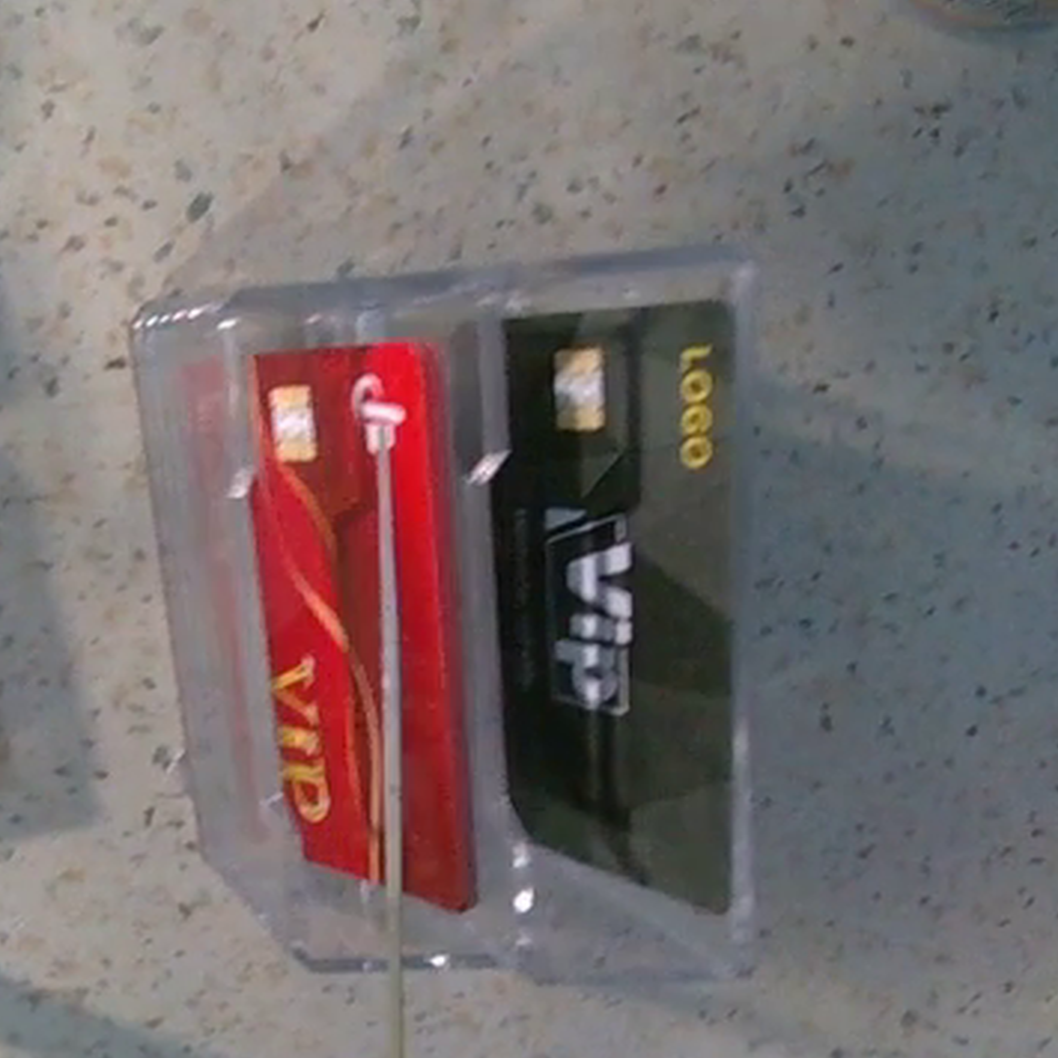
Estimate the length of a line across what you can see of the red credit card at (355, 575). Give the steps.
True span ≈ 8.4 cm
Opposite edges: (342, 349), (374, 881)
Span in pixels = √((374 - 342)² + (881 - 349)²) = 533 px
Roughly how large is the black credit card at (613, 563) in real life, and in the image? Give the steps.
True span ≈ 8.0 cm
Opposite edges: (613, 311), (613, 868)
Span in pixels = 868 - 311 = 557 px
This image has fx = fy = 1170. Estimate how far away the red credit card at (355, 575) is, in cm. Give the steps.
Distance from the camera = focal length · true span / span in pixels = 1170 · 8.4 / 533 = 18.4 cm
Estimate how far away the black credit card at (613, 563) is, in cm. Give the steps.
Distance from the camera = focal length · true span / span in pixels = 1170 · 8.0 / 557 = 16.8 cm
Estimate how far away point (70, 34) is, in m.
0.184
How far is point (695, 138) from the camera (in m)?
0.197
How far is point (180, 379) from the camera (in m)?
0.196
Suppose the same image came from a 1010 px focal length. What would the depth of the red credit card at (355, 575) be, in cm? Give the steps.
Distance from the camera = focal length · true span / span in pixels = 1010 · 8.4 / 533 = 15.9 cm
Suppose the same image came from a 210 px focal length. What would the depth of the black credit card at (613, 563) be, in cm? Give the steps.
Distance from the camera = focal length · true span / span in pixels = 210 · 8.0 / 557 = 3.0 cm
